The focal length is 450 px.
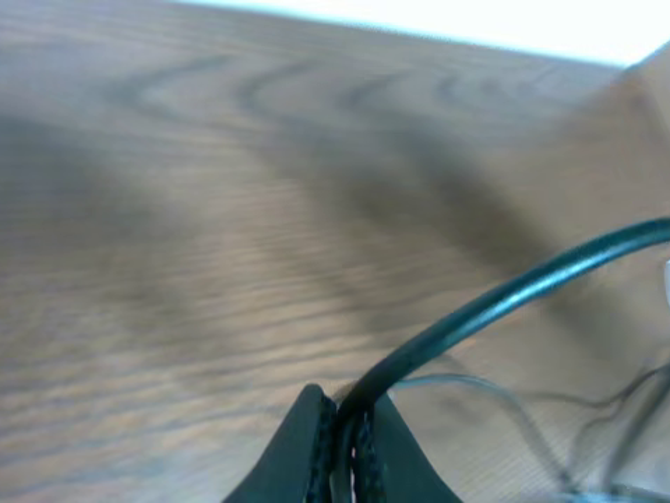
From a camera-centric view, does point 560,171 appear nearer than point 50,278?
No

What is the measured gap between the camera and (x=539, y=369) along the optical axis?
41.3cm

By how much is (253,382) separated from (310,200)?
0.145 m

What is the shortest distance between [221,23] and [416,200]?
0.742ft

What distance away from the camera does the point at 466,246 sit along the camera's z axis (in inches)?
16.72

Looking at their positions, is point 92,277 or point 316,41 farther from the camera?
point 316,41

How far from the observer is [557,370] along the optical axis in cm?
42.4

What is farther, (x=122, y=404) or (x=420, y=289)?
(x=420, y=289)

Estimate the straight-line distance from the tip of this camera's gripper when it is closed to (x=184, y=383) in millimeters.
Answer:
198

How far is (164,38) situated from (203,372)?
251 mm

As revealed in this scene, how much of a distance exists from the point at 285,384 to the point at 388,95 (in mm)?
300

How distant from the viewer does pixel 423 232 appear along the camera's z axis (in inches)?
15.92

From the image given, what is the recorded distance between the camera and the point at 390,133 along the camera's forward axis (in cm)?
43.2

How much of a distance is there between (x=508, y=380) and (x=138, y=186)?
332 millimetres

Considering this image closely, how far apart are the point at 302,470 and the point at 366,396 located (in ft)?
0.089

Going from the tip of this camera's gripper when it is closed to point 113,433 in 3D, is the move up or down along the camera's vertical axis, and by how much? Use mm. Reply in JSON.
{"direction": "down", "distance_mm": 63}

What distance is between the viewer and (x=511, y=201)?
0.484 metres

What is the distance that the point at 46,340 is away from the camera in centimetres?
24.2

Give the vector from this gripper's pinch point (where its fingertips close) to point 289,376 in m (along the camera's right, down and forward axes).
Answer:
(-0.031, 0.048, 0.203)

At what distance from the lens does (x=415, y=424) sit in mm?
330

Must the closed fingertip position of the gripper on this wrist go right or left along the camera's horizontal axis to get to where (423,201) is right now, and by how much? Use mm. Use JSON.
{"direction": "right", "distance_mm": 81}

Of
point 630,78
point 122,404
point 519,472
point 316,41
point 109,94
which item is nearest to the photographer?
point 122,404

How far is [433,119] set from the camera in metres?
0.472

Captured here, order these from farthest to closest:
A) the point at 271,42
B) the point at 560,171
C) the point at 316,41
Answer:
the point at 560,171 > the point at 316,41 > the point at 271,42

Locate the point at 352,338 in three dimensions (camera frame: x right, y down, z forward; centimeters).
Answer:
(1.3, 6.4, 33.1)

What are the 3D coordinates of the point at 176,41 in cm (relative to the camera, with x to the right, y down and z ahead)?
(-12.3, -16.3, 35.2)

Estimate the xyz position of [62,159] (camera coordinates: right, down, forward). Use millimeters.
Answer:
(-167, -56, 280)
